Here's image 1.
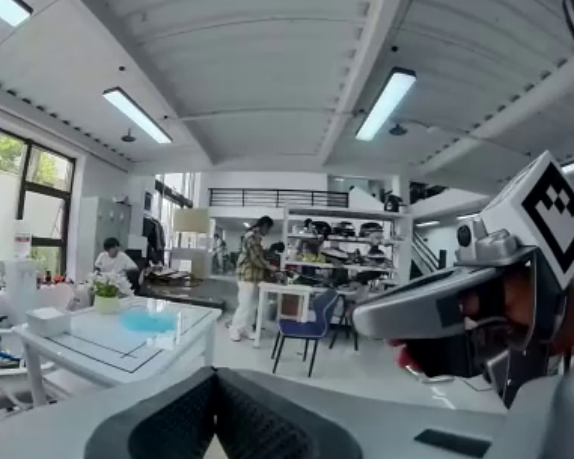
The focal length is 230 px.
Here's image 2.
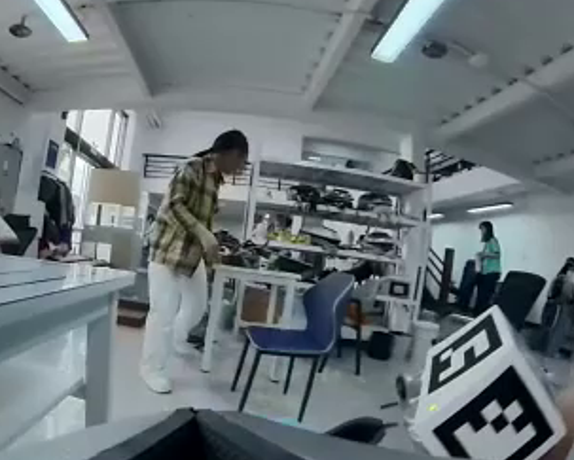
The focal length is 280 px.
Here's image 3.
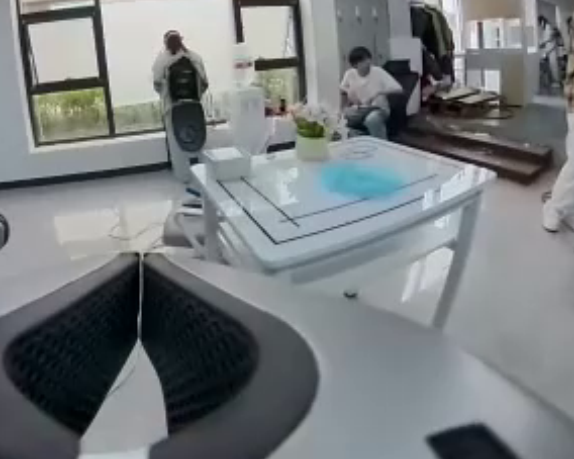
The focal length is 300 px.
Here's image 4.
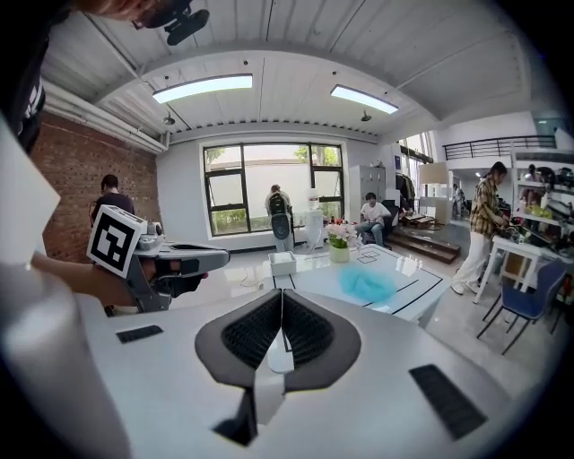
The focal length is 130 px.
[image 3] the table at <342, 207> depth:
0.82 m
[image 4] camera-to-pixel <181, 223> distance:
2.70 m
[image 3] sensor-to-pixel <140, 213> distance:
2.36 m
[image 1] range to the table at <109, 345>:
0.50 m
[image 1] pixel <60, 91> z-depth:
1.60 m
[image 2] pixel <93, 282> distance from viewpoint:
0.32 m
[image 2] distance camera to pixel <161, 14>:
2.11 m
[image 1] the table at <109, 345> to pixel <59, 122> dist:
3.60 m
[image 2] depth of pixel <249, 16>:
2.28 m
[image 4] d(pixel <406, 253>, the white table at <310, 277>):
2.77 m
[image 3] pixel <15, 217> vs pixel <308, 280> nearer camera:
Pixel <308, 280>
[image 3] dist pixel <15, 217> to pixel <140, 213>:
1.15 m
